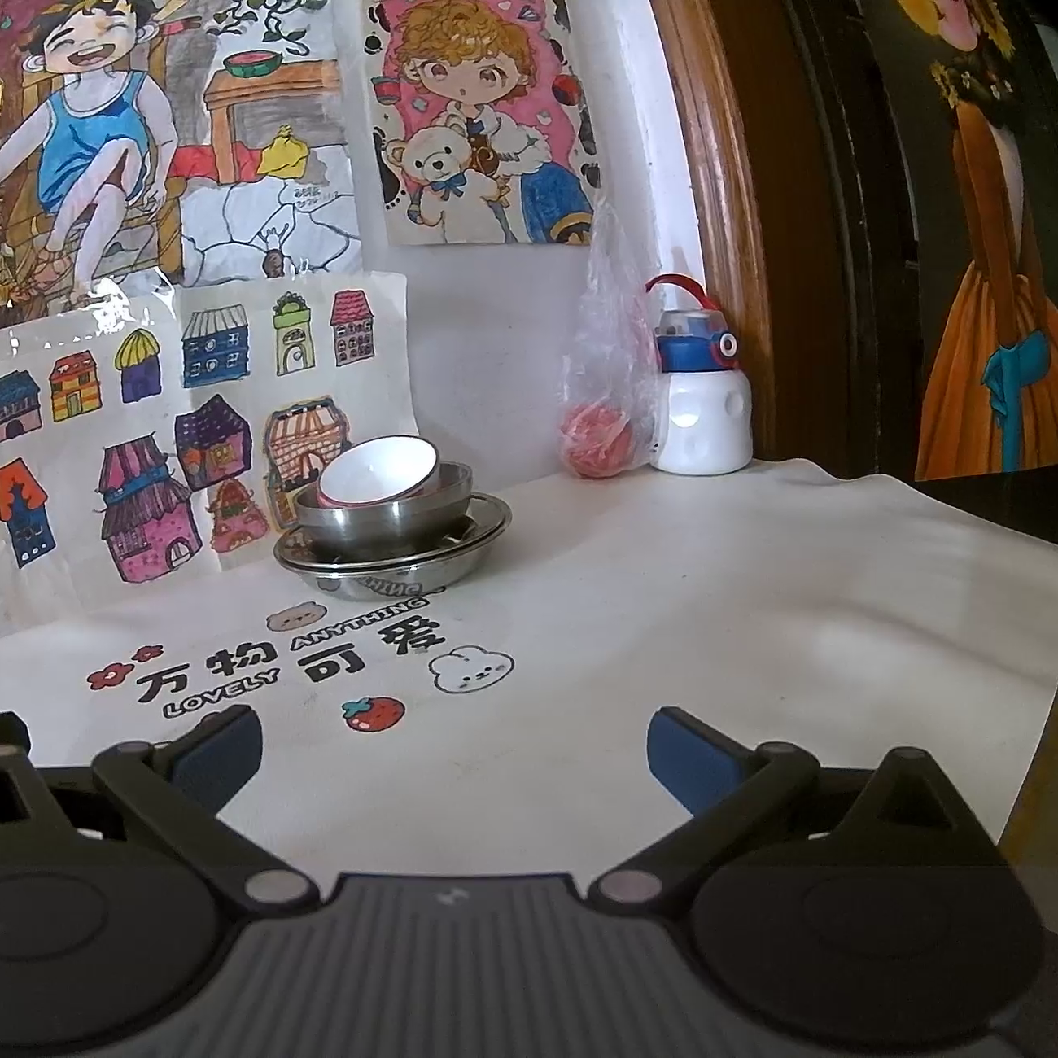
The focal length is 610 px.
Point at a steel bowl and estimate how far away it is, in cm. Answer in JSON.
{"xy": [400, 526], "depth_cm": 37.2}
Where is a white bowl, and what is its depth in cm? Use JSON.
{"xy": [386, 468], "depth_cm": 41.9}
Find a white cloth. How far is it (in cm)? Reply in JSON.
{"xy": [843, 618], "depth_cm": 26.8}
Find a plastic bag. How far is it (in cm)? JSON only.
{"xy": [612, 369], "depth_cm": 49.6}
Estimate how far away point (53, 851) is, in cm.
5.3
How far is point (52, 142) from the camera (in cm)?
29.2
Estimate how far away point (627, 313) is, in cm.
48.3
